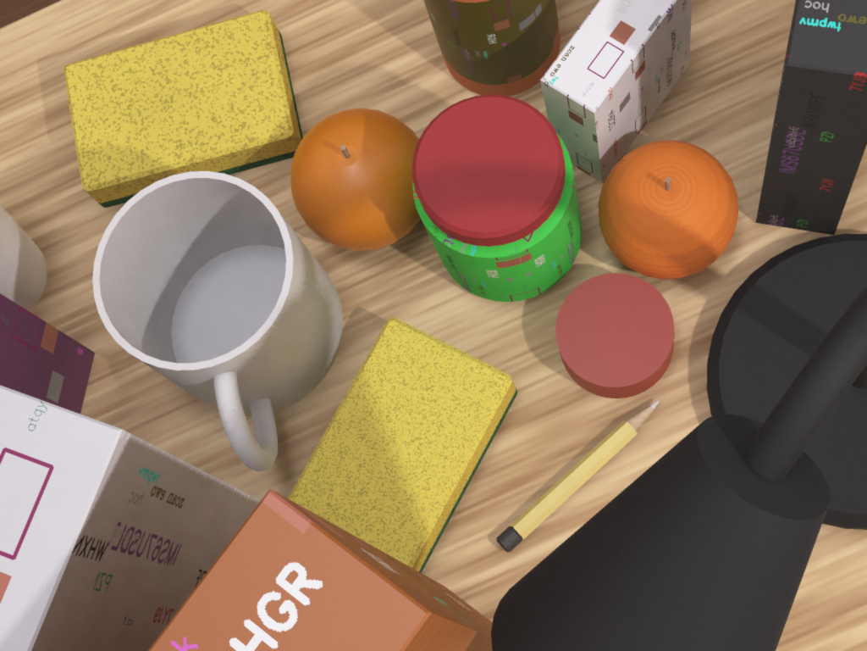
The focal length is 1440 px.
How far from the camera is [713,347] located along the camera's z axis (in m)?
0.65

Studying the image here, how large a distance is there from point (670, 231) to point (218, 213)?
203 millimetres

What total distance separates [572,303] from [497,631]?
24.7 cm

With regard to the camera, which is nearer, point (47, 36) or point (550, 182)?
point (550, 182)

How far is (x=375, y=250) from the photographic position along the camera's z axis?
2.287 ft

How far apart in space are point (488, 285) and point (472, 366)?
37 mm

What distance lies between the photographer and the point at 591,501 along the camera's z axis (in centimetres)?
65.1

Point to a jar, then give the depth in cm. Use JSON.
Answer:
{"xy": [498, 197], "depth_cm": 59.3}

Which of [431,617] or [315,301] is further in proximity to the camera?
[315,301]

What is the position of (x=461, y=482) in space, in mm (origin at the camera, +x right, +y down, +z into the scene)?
(12, 70, 642)

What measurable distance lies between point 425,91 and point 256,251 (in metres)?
0.12

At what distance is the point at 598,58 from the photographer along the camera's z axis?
2.004 ft

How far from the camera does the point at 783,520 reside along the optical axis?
1.229ft

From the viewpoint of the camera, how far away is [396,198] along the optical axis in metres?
0.65

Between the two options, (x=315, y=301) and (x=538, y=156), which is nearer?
(x=538, y=156)

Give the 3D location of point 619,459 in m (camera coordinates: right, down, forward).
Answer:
(0.084, 0.060, 0.653)

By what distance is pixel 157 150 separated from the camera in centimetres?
69.9

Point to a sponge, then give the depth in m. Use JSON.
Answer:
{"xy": [183, 107], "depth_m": 0.702}

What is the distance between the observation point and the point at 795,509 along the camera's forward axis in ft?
1.24
